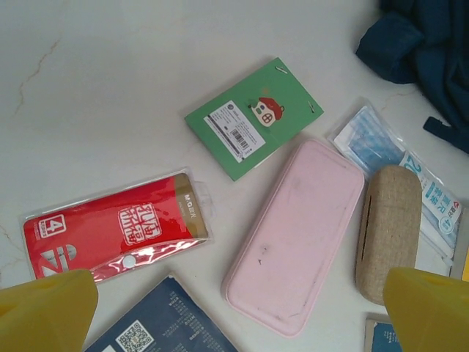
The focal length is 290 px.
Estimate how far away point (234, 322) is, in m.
0.29
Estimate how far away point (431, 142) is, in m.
0.40
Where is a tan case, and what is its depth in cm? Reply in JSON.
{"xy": [388, 231], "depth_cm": 31.5}
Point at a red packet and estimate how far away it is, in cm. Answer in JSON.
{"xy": [118, 228], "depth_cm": 28.5}
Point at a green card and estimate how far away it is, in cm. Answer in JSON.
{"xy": [256, 118], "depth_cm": 33.5}
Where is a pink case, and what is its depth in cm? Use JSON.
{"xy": [297, 235], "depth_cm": 29.9}
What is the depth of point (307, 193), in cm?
31.3
